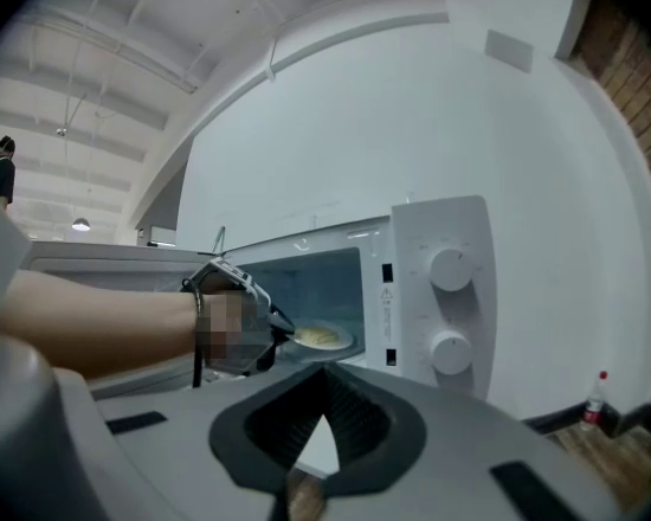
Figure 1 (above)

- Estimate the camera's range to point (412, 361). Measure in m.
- 0.146 m
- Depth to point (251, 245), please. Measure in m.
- 0.289 m
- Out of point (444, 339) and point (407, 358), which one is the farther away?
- Point (407, 358)
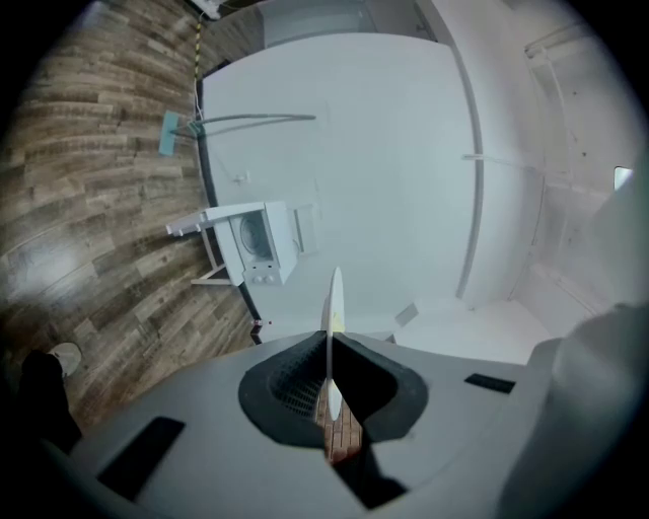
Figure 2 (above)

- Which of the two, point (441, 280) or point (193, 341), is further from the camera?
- Point (441, 280)
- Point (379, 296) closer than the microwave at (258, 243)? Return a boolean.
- False
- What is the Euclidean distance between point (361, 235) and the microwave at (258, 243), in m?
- 0.693 m
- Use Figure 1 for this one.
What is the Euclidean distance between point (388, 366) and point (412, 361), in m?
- 0.043 m
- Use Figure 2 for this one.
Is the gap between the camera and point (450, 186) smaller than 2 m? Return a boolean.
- True
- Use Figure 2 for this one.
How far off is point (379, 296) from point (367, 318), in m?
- 0.272 m
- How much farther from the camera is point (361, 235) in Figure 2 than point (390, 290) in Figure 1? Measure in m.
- 0.843 m
